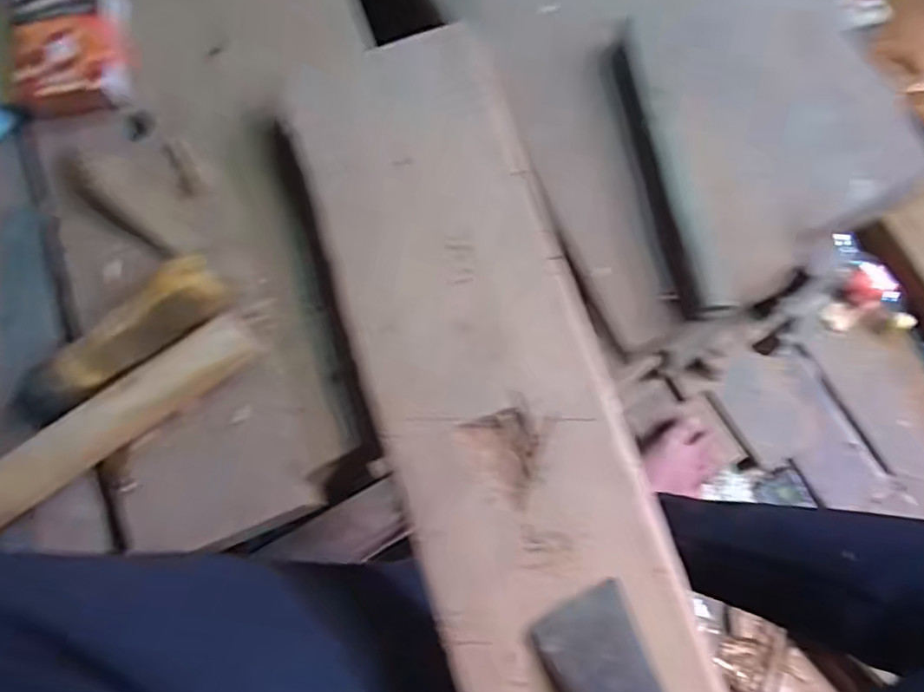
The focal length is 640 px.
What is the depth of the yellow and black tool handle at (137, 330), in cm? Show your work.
Opposite edges: (13, 406), (217, 274)
Actual size ~ 13.0 cm
Apparent size = sqrt((217 - 13)**2 + (406 - 274)**2) = 243 px
Depth = focal length * actual size / apparent size = 640 * 13.0 / 243 = 34.2 cm
